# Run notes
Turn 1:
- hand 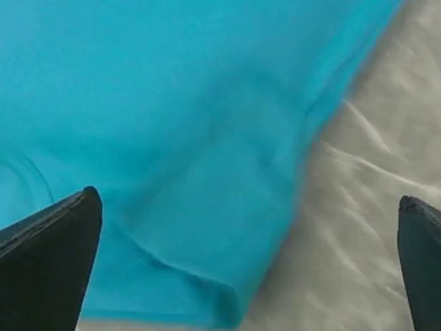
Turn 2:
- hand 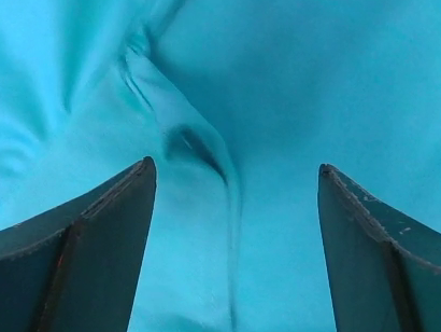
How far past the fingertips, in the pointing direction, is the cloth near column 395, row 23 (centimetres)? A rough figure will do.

Around 10 cm forward.

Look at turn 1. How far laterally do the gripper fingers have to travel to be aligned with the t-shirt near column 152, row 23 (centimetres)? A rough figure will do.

It's 10 cm to the left.

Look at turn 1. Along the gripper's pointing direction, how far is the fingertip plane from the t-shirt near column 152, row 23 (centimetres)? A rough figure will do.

Roughly 28 cm ahead of the tips.

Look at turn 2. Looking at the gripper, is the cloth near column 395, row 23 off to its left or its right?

Right, judging by the image.

